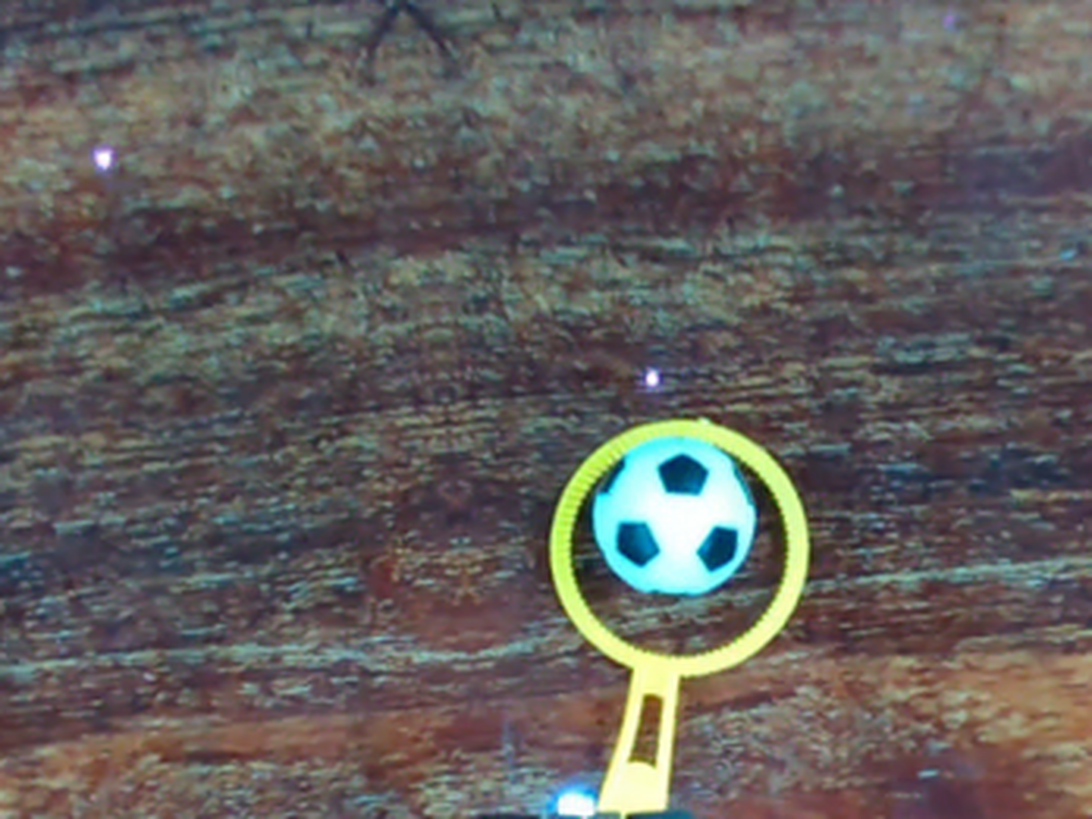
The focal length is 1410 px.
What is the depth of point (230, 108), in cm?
31.9
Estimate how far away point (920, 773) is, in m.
0.328
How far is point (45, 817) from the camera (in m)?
0.328
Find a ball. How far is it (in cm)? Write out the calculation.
Pixel: (669, 506)
Edges: (594, 517), (754, 517)
Span in pixels = 754 - 594 = 160 px
True span ≈ 3.4 cm
Depth = focal length · true span / span in pixels = 1410 · 3.4 / 160 = 30.0 cm
